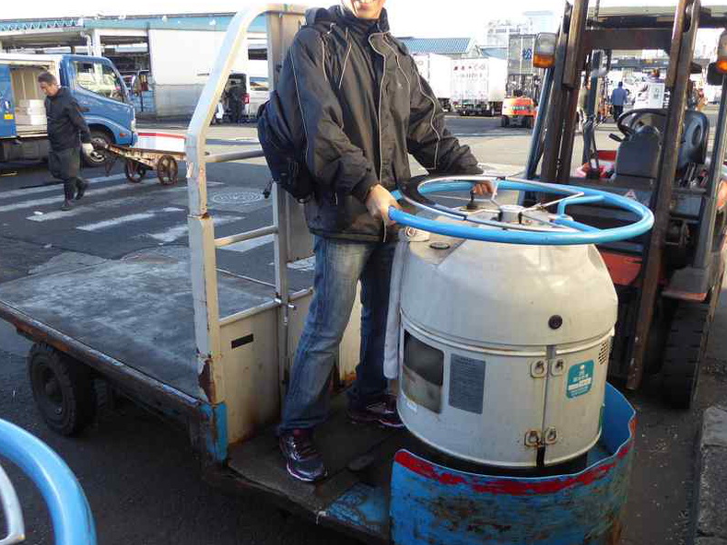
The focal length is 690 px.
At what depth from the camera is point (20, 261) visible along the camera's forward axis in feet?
26.0

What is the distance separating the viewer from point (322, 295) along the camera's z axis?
2.86m

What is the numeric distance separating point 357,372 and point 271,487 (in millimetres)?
788

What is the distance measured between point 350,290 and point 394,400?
29.2 inches

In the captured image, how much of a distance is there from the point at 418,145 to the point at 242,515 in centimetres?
192

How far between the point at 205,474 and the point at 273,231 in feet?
3.65

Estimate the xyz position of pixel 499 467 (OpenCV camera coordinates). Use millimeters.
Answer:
(458, 655, 2346)

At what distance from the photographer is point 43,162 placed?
1679 cm

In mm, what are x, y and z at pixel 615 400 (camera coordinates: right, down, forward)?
(1012, 516, 2804)

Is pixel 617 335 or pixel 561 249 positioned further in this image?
pixel 617 335

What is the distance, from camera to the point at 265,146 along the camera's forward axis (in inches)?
103

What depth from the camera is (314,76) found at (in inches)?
96.1

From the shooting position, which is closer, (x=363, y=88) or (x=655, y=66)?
(x=363, y=88)

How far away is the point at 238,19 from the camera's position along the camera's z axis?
109 inches

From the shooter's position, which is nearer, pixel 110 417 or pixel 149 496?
pixel 149 496

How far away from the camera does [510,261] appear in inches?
86.1

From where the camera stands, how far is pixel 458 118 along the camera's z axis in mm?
34499

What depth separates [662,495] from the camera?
3.55 metres

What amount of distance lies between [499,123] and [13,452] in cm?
3041

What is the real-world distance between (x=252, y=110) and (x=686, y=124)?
26850 mm

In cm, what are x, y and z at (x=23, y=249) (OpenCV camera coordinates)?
(-422, -28, 846)

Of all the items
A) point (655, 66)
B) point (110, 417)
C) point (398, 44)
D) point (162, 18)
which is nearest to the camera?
point (398, 44)

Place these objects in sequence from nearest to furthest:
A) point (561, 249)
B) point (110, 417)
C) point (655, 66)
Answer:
point (561, 249) → point (110, 417) → point (655, 66)
